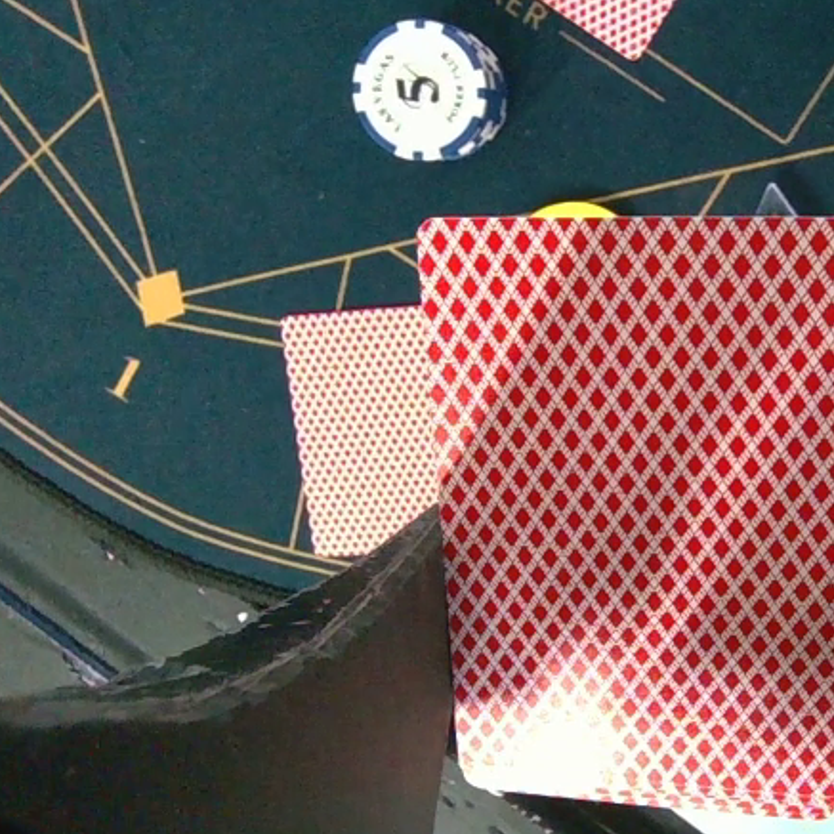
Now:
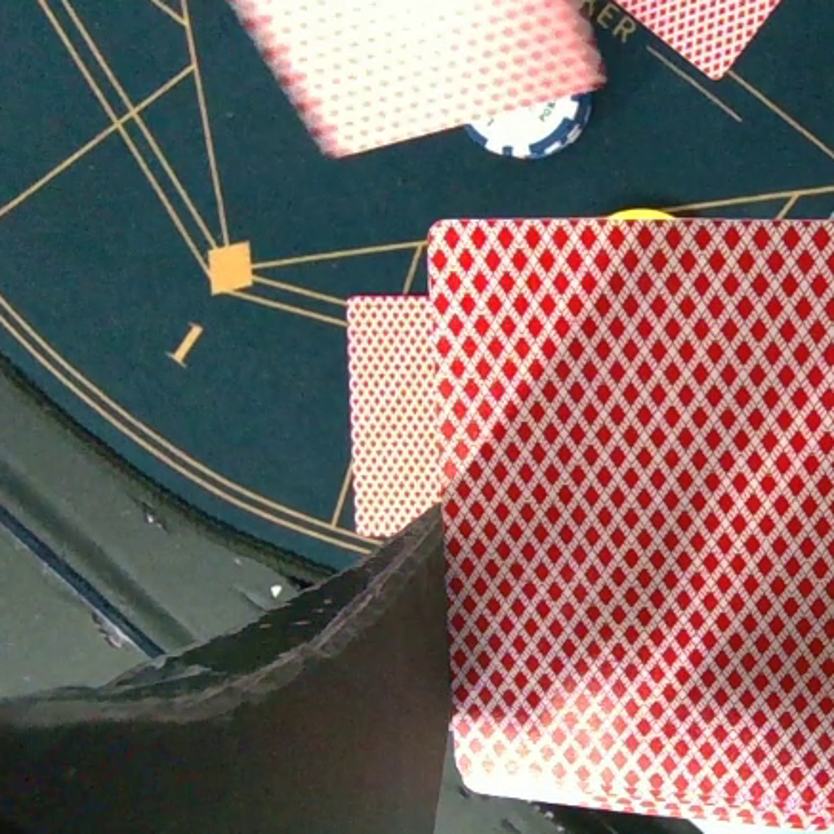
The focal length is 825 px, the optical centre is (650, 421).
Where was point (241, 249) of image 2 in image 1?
[169, 277]
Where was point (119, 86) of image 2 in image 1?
[27, 122]
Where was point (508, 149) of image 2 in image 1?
[419, 154]
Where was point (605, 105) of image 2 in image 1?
[522, 98]
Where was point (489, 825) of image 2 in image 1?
[476, 833]
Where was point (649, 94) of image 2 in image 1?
[567, 82]
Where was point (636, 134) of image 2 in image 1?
[557, 124]
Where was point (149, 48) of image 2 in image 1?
[54, 79]
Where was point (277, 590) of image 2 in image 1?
[244, 617]
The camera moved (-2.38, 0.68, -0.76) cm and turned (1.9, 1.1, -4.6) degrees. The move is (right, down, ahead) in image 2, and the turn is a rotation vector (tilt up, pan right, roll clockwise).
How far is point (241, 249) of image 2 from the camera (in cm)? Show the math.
Match in image 1: (169, 277)
Lens distortion: small
Without the rotation = (169, 277) rotated by (-1.9, -1.1, 4.6) degrees = (163, 265)
Disparity in x = 163 − 241 = -78 px
Pixels from centre = 163 − 650 = -487 px
Depth = (focal length × move right − pixels from centre × move ahead) / disparity = (825 × (-2.38) − (-487) × (-0.76)) / (-78) = (-1963.5 − 370.12) / (-78) = -2333.62 / (-78) = 29.9 cm
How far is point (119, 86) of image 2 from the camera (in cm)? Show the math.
Match in image 1: (27, 122)
Lens distortion: too large to triangulate
Estimated depth ≈ 28.9 cm
